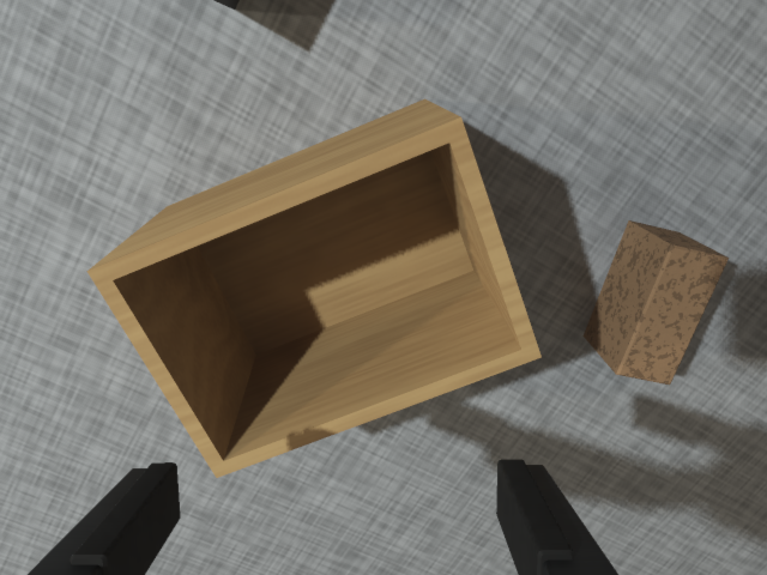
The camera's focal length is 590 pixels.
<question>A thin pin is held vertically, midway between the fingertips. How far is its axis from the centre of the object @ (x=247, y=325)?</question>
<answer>0.9in.</answer>
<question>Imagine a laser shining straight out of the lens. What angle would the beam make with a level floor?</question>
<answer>69 degrees.</answer>
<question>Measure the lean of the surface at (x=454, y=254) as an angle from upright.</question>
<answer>90 degrees.</answer>
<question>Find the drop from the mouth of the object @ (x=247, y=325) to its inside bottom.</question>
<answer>2.7in.</answer>
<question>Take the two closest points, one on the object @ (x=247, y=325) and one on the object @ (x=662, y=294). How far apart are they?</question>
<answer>1.9in.</answer>
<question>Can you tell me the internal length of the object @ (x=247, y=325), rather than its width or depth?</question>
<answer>3.7in.</answer>
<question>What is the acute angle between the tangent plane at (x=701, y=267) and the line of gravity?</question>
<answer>90 degrees.</answer>
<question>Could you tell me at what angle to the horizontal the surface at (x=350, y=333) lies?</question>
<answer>90 degrees.</answer>
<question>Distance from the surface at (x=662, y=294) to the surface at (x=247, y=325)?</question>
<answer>6.2in.</answer>
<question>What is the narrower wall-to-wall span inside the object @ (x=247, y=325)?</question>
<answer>2.5in.</answer>
